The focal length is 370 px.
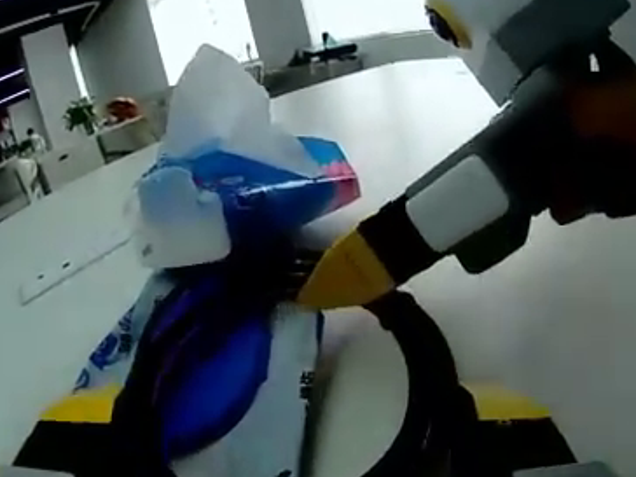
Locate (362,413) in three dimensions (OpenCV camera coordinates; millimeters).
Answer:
(19, 73, 142)

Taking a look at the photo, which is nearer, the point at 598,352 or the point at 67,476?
the point at 67,476

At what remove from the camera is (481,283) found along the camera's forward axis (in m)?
0.196

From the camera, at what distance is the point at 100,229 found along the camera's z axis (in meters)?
0.412

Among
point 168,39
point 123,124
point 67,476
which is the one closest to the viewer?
point 67,476

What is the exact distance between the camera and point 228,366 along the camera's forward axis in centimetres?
15.0

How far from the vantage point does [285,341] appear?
16.4 centimetres

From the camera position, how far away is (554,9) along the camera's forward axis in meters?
0.082

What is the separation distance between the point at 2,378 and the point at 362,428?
25.4 cm

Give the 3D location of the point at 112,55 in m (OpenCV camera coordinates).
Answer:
(-2.891, -2.572, 4.162)

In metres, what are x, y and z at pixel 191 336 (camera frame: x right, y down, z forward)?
(-0.058, 0.046, 0.161)

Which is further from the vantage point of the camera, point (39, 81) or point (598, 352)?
point (39, 81)

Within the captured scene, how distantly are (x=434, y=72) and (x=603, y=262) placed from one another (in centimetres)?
114.1

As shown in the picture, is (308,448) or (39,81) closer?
(308,448)

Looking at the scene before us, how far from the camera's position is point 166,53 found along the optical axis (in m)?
3.582

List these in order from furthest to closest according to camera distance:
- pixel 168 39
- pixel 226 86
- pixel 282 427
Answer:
pixel 168 39 → pixel 226 86 → pixel 282 427

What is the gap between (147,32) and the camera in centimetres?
354.6

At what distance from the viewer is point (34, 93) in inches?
140.00

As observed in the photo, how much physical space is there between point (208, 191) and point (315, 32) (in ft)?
8.787

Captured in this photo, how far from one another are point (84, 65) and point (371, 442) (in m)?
6.607

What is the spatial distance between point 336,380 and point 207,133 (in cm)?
14.2

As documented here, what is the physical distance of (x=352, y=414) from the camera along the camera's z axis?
14.2 cm

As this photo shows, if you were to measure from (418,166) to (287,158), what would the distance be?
196 millimetres
